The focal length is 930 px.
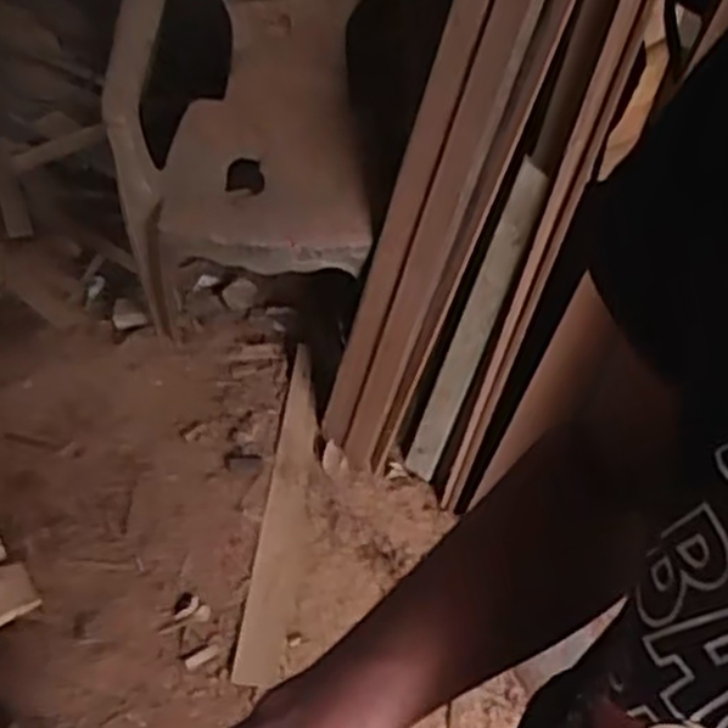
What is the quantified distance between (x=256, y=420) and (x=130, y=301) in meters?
0.376

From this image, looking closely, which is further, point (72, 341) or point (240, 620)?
point (72, 341)

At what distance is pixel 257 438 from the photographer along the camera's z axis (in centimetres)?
169.9

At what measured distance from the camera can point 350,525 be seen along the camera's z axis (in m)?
1.637

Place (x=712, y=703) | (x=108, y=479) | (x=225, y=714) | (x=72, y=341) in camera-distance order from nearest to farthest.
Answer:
(x=712, y=703)
(x=225, y=714)
(x=108, y=479)
(x=72, y=341)

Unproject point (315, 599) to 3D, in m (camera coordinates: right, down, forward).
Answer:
(-0.084, 0.410, 1.554)

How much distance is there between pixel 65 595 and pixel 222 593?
0.255 m

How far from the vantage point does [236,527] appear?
1586 millimetres

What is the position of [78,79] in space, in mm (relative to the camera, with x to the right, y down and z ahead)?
(-609, -591, 2018)

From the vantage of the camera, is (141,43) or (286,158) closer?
(141,43)

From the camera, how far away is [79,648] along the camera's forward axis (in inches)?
55.47

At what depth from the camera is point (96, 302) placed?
185.7 cm

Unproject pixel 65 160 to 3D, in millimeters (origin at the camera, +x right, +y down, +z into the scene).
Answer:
(-634, -420, 1989)

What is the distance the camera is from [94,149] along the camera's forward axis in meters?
2.049

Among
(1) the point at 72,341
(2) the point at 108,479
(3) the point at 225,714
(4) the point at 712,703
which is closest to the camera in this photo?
(4) the point at 712,703

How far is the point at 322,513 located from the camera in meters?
1.652

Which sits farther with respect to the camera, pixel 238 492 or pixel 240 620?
pixel 238 492

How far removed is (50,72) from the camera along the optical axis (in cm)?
187.9

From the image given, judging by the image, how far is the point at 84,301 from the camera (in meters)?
1.848

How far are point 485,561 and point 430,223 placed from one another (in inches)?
47.53

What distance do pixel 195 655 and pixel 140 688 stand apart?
10.0 cm

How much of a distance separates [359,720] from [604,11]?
115.4 centimetres

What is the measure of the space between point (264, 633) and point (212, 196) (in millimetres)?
741
